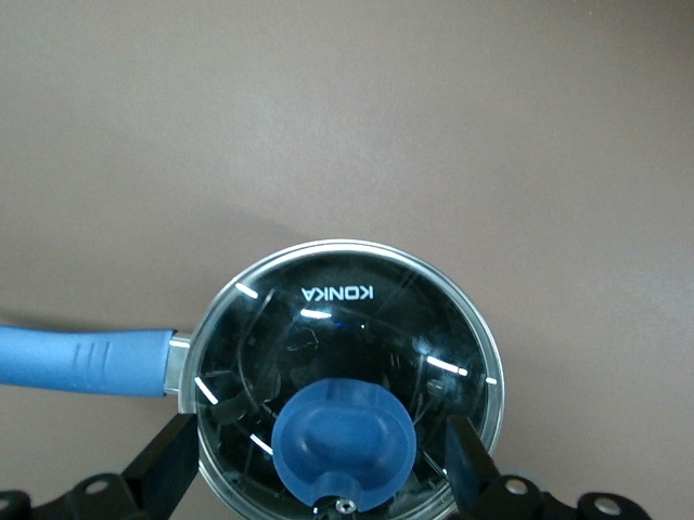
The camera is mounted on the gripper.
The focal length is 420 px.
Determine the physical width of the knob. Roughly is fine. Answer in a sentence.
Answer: The knob measures 60 millimeters across.
